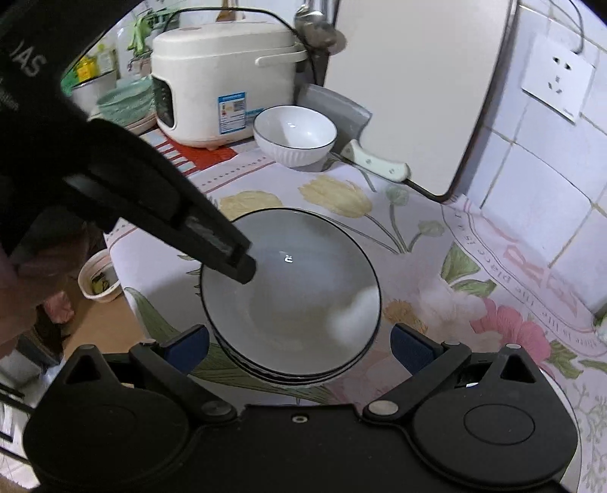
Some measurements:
viewer distance to the surface at (x=171, y=294) - 25 centimeters
depth at the surface at (x=211, y=62) - 30 centimeters
the surface at (x=245, y=104) vs the surface at (x=223, y=358) nearer - the surface at (x=223, y=358)
deeper of the surface at (x=322, y=36) and the surface at (x=169, y=317) - the surface at (x=322, y=36)
